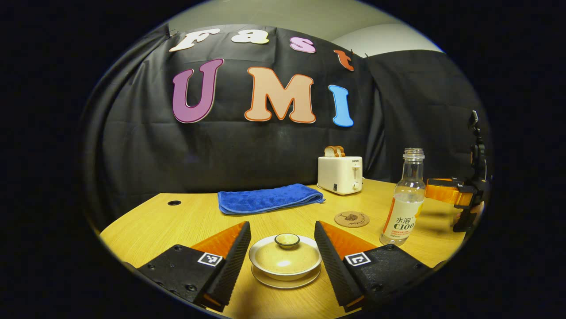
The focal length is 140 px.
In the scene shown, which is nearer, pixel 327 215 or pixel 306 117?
pixel 327 215

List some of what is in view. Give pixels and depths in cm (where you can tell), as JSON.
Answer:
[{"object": "round coaster", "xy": [351, 219], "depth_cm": 28.6}, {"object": "uncapped clear water bottle", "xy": [406, 201]}, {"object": "wooden table", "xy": [185, 222], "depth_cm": 27.0}, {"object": "cream teacup", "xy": [284, 263], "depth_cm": 10.9}, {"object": "white toaster", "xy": [339, 173], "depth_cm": 49.6}, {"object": "folded blue towel", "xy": [267, 198], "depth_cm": 41.6}]

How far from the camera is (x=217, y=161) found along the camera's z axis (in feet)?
1.762

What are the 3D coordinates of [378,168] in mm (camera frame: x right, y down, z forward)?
(683, 34, 839)

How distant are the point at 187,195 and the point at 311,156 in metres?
0.600

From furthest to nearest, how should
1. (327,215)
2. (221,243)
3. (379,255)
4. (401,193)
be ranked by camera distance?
1. (327,215)
2. (401,193)
3. (221,243)
4. (379,255)

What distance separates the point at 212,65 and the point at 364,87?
999 mm

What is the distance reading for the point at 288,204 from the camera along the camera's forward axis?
0.396 meters

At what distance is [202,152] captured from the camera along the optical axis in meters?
0.512

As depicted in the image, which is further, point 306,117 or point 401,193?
point 306,117

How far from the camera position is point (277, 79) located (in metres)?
0.569

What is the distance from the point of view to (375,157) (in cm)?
82.8

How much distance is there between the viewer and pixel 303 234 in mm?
256

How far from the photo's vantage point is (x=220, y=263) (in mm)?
63

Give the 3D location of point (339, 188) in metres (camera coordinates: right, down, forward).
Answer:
(0.214, 0.104, 0.494)

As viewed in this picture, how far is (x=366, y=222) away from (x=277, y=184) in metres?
0.435

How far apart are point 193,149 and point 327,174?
0.576 m

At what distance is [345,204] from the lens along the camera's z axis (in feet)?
1.327
